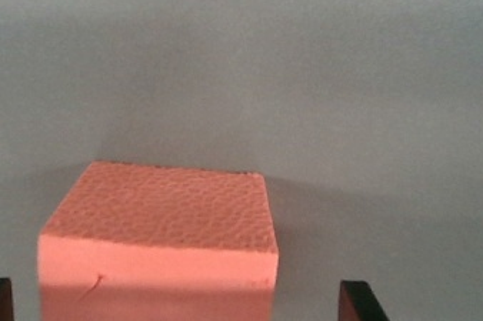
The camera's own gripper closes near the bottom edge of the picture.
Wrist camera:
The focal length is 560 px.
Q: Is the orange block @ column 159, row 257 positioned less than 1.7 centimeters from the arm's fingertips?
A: nope
